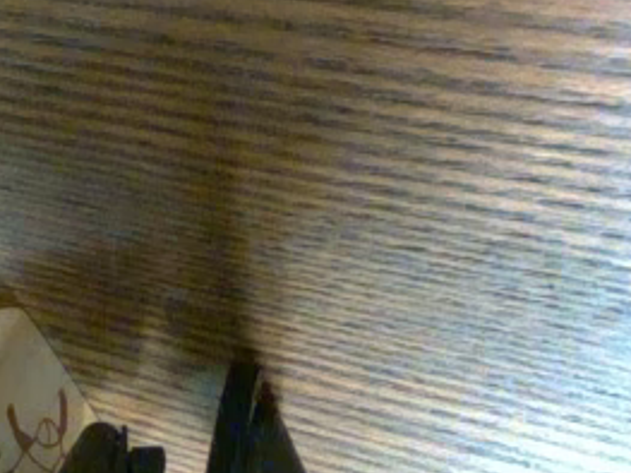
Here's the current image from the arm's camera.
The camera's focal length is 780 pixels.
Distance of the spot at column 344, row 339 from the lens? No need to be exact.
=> Somewhere near 0.09 m.
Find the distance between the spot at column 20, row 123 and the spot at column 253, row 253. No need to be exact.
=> About 0.03 m, straight-line.
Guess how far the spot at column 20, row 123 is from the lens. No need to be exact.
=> Maybe 0.08 m.
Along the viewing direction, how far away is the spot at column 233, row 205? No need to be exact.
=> 0.08 m or so.
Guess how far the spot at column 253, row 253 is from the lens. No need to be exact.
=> Roughly 0.08 m from the viewpoint.
